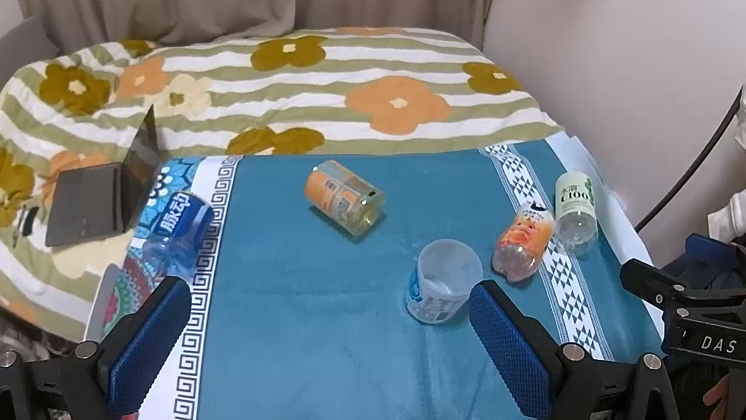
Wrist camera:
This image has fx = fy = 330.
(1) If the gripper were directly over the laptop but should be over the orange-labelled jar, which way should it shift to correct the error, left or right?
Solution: right
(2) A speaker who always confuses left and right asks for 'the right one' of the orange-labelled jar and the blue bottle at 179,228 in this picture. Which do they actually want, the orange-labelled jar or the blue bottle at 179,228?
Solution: the blue bottle
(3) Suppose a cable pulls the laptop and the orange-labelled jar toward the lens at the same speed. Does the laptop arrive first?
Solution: no
